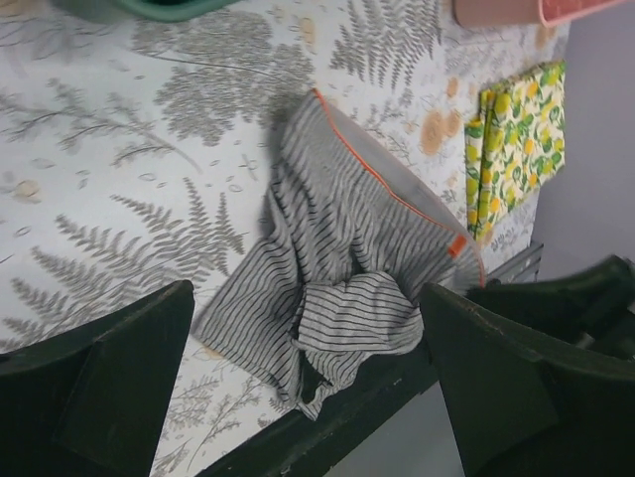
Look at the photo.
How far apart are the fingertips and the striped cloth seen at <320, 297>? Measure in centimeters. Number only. 15.8
